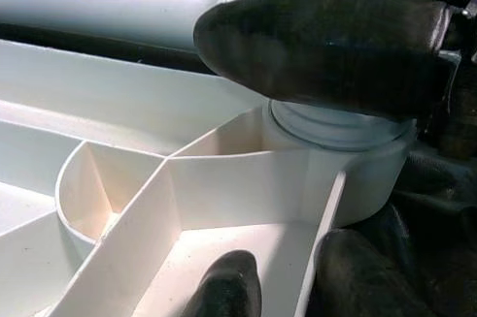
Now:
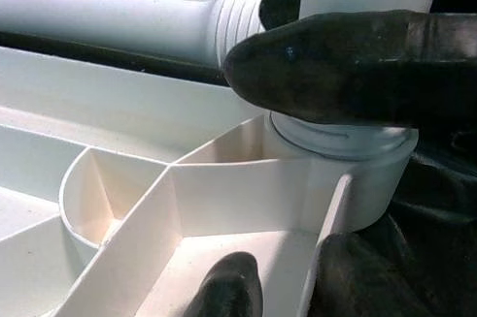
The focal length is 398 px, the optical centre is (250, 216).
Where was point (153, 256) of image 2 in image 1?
[152, 252]
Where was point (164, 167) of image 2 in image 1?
[161, 160]
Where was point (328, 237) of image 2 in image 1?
[328, 235]
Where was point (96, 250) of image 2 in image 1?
[93, 246]
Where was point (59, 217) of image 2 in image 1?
[56, 212]
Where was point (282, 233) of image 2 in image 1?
[282, 225]
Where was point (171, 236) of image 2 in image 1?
[170, 229]
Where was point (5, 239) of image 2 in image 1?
[2, 235]
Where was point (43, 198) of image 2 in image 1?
[39, 192]
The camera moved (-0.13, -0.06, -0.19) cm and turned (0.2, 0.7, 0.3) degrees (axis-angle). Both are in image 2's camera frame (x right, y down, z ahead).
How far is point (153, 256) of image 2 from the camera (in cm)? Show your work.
Same point in image 1: (152, 252)
Lens distortion: small
With the camera's turn undone = (152, 252) rotated by (-0.2, -0.7, -0.3) degrees = (147, 254)
Disparity in x = 147 - 153 = -6 px, too small to triangulate
Depth by eye ≈ 13.1 cm
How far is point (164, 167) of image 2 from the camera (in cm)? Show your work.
Same point in image 1: (161, 160)
Lens distortion: small
With the camera's turn undone = (161, 160) rotated by (-0.2, -0.7, -0.3) degrees = (156, 162)
Disparity in x = 156 - 164 = -8 px, too small to triangulate
Depth by eye ≈ 13.4 cm
